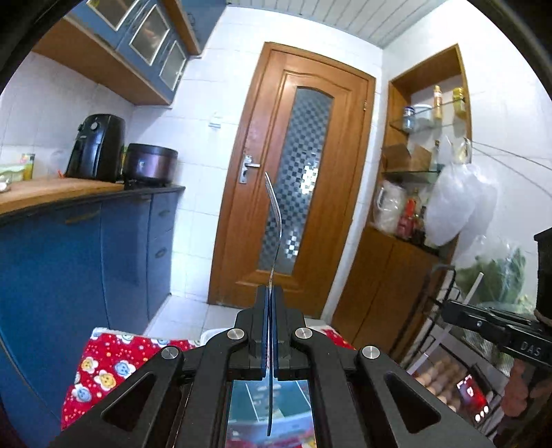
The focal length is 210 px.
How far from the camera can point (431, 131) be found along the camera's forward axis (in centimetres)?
91.4

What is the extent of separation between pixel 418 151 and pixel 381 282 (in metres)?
0.759

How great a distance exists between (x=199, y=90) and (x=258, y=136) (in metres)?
0.535

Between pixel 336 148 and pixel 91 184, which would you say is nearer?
pixel 91 184

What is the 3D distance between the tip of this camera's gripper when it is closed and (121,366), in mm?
338

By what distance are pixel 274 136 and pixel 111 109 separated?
3.514 ft

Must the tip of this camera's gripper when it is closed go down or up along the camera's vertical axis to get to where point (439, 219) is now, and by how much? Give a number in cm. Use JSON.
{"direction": "up", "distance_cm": 9.3}

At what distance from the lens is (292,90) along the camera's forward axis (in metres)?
1.172

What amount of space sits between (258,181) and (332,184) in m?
0.487

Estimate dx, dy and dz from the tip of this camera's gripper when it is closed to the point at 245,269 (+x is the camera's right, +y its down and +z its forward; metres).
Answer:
(-0.182, 0.192, 1.303)

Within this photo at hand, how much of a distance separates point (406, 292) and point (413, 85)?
4.474ft

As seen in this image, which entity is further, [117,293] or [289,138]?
[289,138]

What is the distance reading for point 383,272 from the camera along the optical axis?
1010mm

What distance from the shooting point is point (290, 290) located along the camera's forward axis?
1.501 m

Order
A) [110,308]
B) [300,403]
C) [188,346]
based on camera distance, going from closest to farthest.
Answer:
[300,403]
[188,346]
[110,308]

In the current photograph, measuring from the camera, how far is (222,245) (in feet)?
4.506

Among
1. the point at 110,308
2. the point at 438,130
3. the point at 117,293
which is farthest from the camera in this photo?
the point at 438,130

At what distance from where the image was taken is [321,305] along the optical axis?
1549mm

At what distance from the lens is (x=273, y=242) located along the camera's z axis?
1.408m

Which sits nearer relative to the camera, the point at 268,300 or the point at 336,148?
the point at 268,300

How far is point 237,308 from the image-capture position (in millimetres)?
1497

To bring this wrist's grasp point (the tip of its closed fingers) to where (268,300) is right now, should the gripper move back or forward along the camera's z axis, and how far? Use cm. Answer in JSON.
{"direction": "back", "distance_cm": 2.2}

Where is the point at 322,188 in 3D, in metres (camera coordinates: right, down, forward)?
(0.332, -0.314, 1.351)

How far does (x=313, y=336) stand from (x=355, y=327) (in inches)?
49.86

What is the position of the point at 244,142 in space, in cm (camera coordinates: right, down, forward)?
(-17.3, -58.3, 123.1)

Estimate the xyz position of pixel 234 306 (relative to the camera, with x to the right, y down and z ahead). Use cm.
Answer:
(-27.2, 51.5, 149.4)

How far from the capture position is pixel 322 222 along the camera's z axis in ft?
4.607
